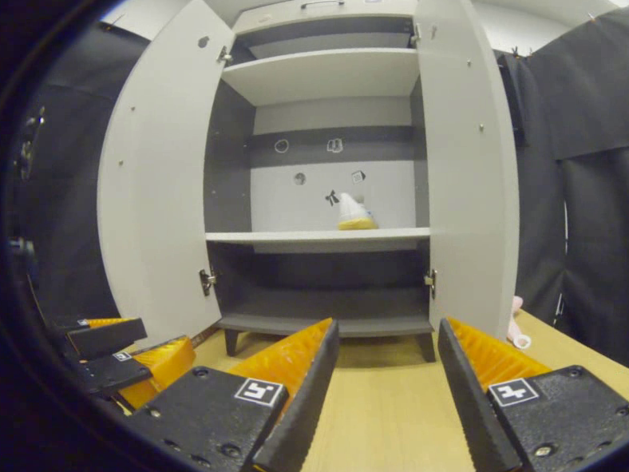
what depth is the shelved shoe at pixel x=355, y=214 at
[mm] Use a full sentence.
Along the camera's viewing axis, the shelved shoe at pixel x=355, y=214 is 459 mm out.

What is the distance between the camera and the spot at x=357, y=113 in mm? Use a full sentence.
From the lens, the spot at x=357, y=113 is about 675 mm away.

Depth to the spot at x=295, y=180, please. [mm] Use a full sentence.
The camera sees the spot at x=295, y=180 at a depth of 743 mm.

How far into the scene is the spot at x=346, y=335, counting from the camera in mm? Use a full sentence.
The spot at x=346, y=335 appears at a camera distance of 433 mm.

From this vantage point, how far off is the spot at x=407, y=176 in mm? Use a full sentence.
The distance from the camera to the spot at x=407, y=176 comes out to 664 mm.

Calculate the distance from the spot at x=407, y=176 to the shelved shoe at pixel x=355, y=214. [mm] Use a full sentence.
Taking depth into account, the spot at x=407, y=176 and the shelved shoe at pixel x=355, y=214 are 311 mm apart.

